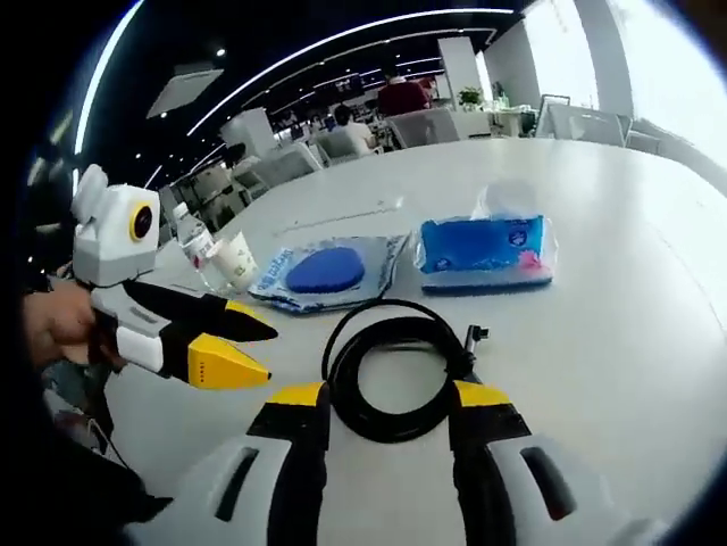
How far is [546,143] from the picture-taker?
645 mm

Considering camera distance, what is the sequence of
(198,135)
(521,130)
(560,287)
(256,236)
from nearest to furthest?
(560,287), (256,236), (521,130), (198,135)

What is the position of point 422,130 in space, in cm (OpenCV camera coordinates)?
(24.8, -91.3, 128.3)

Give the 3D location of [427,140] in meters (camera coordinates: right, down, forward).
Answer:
(0.288, -0.864, 1.329)

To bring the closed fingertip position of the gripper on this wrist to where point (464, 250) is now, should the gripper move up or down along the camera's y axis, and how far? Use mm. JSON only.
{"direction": "up", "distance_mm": 82}

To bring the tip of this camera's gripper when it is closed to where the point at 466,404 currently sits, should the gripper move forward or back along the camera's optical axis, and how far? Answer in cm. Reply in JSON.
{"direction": "back", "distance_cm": 4.2}

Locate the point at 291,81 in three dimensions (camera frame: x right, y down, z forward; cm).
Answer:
(-183.2, -394.1, 337.7)

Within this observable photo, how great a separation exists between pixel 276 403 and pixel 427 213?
1.188ft

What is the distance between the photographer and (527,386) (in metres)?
0.145

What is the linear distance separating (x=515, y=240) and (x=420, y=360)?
151 mm

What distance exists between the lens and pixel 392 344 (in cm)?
21.1

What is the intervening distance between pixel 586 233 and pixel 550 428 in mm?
271

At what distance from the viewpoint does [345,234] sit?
0.400 metres

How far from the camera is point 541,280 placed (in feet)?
0.662

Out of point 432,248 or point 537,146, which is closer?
point 432,248

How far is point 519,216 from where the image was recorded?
0.697ft

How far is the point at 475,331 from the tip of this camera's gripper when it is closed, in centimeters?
8.3

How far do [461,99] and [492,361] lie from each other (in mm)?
3440

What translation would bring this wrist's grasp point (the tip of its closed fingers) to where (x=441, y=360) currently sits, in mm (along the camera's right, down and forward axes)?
(37, 13, 58)

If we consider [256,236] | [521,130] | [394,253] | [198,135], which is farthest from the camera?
[198,135]

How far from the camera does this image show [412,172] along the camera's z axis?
23.38 inches

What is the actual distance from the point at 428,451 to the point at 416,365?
73 mm

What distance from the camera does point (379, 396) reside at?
0.175 metres

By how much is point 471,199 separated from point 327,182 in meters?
0.535

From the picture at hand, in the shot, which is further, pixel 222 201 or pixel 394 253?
pixel 222 201

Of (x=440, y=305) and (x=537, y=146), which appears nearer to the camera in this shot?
(x=440, y=305)

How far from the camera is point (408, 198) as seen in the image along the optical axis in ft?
1.487
